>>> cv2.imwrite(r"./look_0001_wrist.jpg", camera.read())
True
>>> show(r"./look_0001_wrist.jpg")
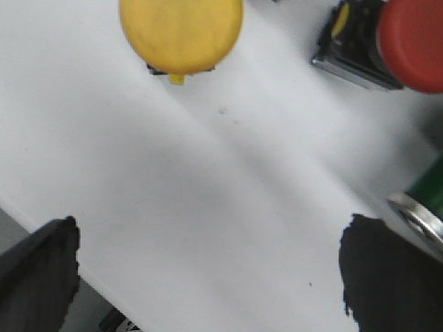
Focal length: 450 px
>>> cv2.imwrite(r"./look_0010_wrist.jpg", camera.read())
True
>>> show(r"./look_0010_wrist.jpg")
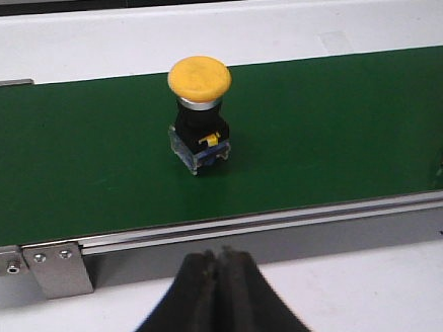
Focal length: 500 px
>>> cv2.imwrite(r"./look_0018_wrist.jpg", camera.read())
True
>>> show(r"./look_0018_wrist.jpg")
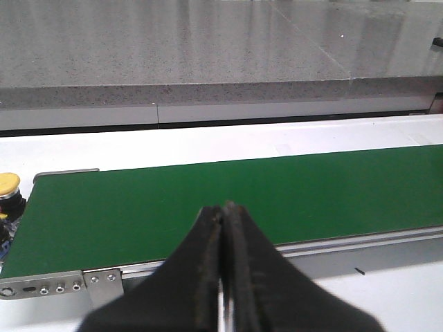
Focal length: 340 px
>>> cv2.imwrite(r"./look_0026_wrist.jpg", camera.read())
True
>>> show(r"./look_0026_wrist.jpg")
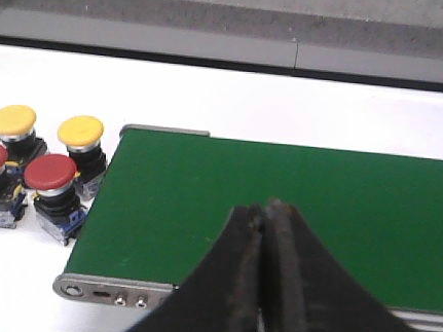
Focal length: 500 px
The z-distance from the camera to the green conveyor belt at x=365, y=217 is 0.39 m.
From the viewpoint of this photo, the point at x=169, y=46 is 0.63 m away.
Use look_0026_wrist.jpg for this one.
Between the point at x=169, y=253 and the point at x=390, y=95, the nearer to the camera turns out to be the point at x=169, y=253.
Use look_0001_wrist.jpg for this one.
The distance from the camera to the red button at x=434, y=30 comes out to 0.14 m.
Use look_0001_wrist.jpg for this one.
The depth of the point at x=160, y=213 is 0.22 m.
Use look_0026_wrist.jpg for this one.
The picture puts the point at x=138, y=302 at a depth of 0.35 m.
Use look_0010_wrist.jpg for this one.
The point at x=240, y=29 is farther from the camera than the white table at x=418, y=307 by 0.20 m.
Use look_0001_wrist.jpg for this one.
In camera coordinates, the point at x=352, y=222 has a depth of 0.12 m.
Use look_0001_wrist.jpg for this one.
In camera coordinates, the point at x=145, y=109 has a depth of 0.21 m.
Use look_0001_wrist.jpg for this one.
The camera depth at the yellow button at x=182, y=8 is 0.14 m.
